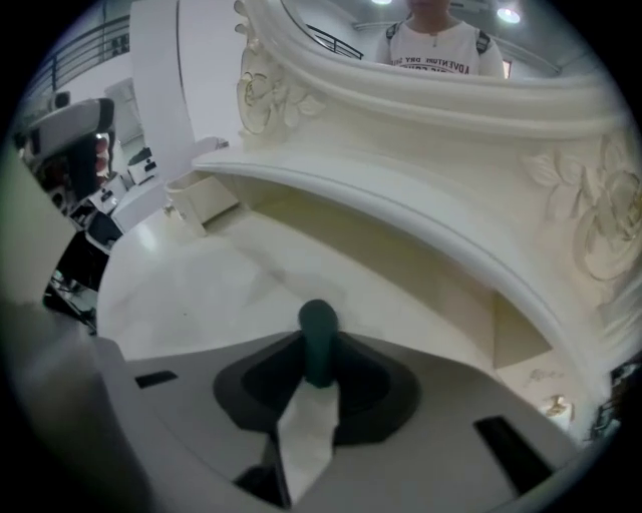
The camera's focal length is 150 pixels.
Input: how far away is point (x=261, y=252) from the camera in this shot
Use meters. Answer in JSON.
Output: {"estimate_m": 0.170}
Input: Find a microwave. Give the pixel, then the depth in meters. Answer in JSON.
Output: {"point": null, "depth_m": null}
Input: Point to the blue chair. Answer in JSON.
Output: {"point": null}
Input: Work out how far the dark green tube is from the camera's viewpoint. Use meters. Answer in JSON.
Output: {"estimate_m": 0.106}
